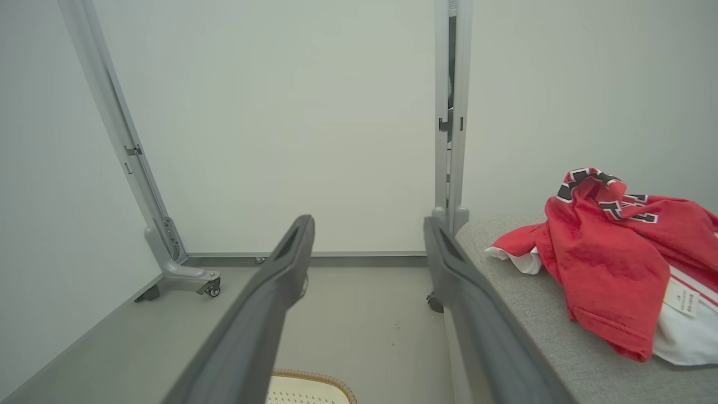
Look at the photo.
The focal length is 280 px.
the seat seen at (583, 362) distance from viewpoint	243 millimeters
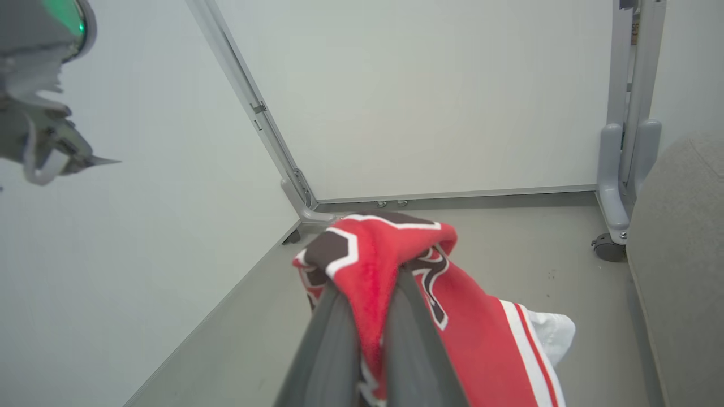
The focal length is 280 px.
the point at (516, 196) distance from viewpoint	864 millimeters
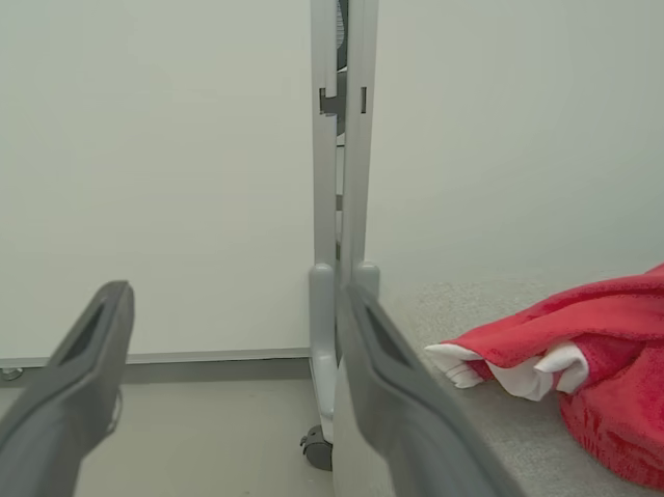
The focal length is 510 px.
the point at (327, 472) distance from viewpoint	726 millimeters
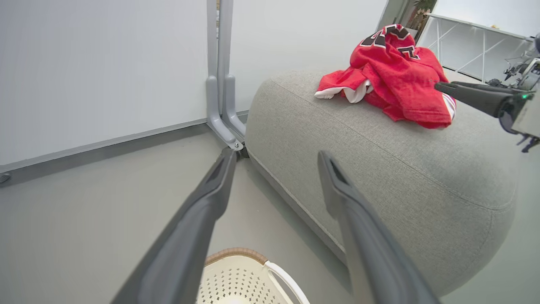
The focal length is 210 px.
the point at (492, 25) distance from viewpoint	2525 millimeters
